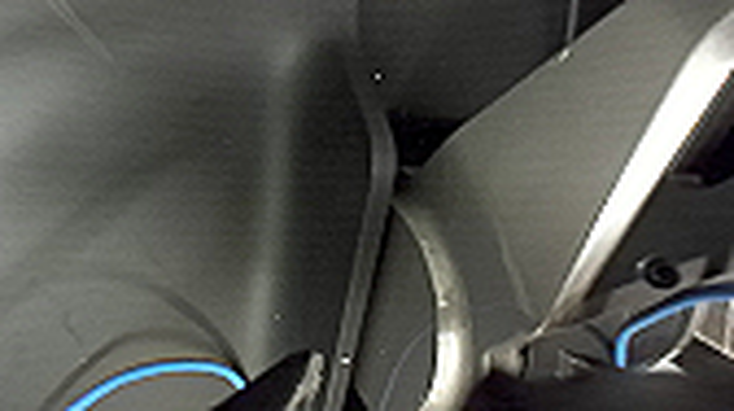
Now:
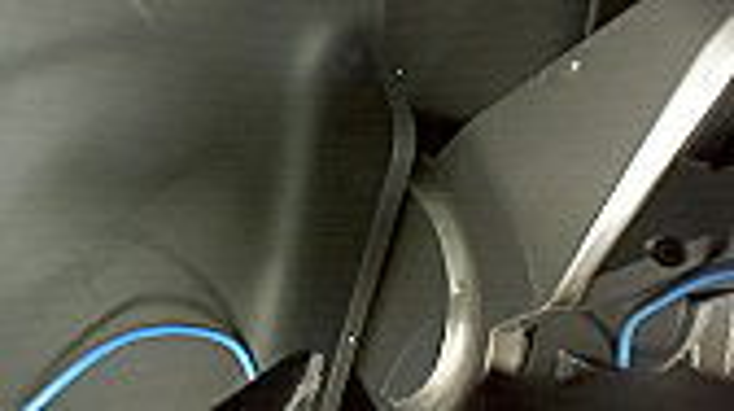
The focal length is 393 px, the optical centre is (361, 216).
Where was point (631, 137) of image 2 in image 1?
[620, 147]
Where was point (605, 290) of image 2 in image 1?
[598, 310]
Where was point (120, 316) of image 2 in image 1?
[104, 359]
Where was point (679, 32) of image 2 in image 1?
[666, 32]
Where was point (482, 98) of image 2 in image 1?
[466, 91]
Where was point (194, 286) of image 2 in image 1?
[180, 316]
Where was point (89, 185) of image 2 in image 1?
[57, 227]
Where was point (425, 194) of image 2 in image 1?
[409, 211]
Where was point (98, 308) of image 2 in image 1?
[81, 352]
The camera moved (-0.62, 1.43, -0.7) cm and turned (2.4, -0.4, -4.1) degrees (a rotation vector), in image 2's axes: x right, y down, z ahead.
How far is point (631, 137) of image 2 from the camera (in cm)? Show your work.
Match in image 1: (620, 147)
Lens distortion: small
Corrected for the turn = (620, 147) rotated by (-2.4, 0.4, 4.1) degrees = (626, 182)
Shift in y = 182 − 137 = 45 px
Pixels from centre = 182 − 216 = -34 px
Depth = (focal length × move down − pixels from centre × move ahead) ÷ shift = (393 × 1.43 − (-34) × (-0.7)) ÷ 45 = (561.99 − 23.8) ÷ 45 = 538.19 ÷ 45 = 12.0 cm
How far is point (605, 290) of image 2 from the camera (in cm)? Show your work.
Match in image 1: (598, 310)
Lens distortion: small
Corrected for the turn = (598, 310) rotated by (-2.4, 0.4, 4.1) degrees = (597, 345)
Shift in y = 345 − 290 = 55 px
Pixels from centre = 345 − 216 = 129 px
Depth = (focal length × move down − pixels from centre × move ahead) ÷ shift = (393 × 1.43 − 129 × (-0.7)) ÷ 55 = (561.99 − (-90.3)) ÷ 55 = 652.29 ÷ 55 = 11.9 cm
